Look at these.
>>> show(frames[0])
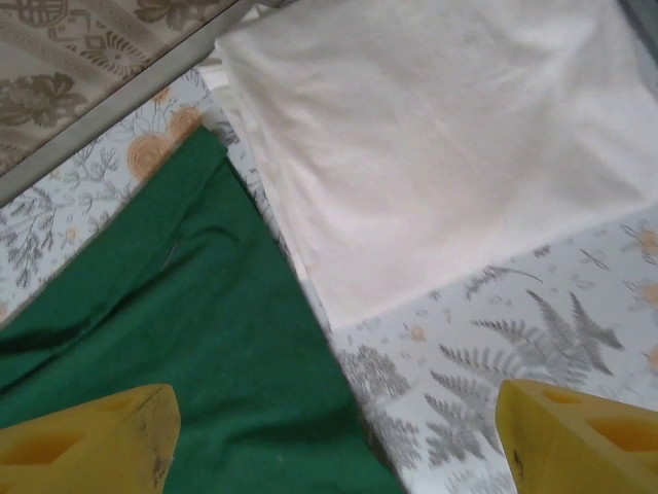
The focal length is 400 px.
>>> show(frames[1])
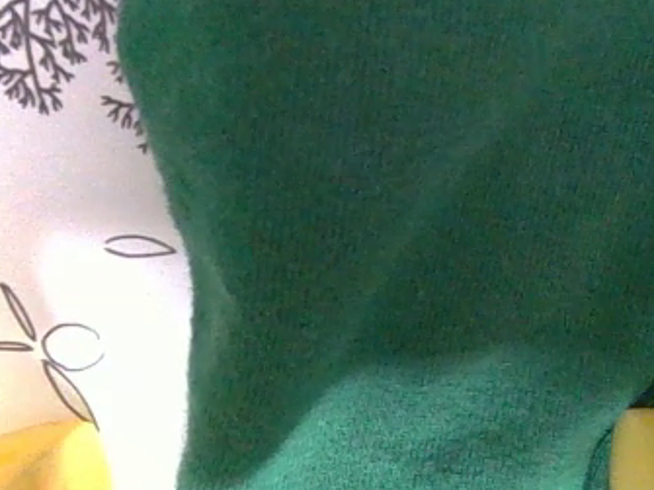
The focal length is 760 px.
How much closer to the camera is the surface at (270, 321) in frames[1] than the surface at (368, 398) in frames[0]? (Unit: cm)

22.2 cm

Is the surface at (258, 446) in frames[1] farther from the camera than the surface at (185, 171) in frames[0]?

No

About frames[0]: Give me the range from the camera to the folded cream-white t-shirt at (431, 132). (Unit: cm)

25.8 cm

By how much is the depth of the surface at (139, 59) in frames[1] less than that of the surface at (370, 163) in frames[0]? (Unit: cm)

18.9 cm

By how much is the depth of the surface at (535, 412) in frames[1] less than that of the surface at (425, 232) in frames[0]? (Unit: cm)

17.8 cm

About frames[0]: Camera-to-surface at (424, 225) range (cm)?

26.0 cm

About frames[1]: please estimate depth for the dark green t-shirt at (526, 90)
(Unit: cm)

7.3 cm

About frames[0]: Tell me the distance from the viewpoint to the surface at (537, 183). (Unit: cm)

24.9 cm

